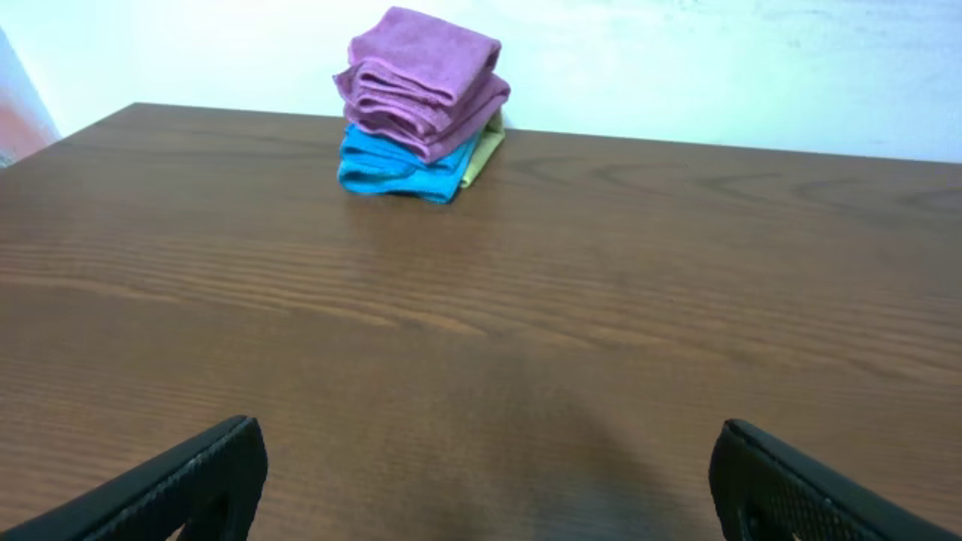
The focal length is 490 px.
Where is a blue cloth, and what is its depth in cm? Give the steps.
Position in the image: (382, 170)
Edges: (342, 160), (467, 168)
Span in the image = √((467 − 342)² + (168 − 160)²) = 125 px
Physical span ≈ 11.7 cm
Depth = focal length × physical span ÷ span in the image = 490 × 11.7 ÷ 125 = 45.9 cm
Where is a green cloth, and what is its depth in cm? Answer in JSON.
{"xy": [475, 164], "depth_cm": 50.2}
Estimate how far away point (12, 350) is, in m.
0.309
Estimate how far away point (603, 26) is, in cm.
55.2
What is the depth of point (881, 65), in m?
0.532
